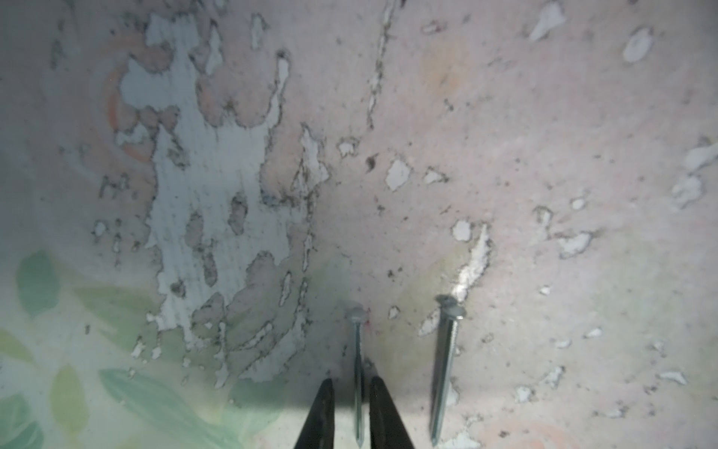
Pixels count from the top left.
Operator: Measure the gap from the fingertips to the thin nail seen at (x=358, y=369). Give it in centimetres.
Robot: Approximately 0.8 cm.
